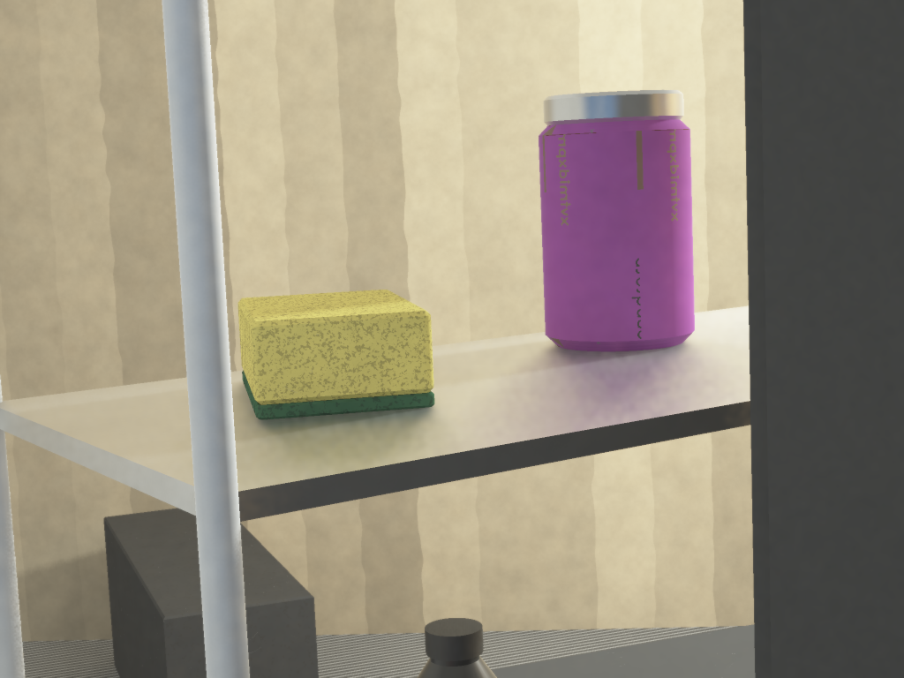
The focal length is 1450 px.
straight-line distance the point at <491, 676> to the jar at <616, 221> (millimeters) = 242
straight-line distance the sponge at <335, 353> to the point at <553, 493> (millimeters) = 2940
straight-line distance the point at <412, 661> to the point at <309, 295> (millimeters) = 2775
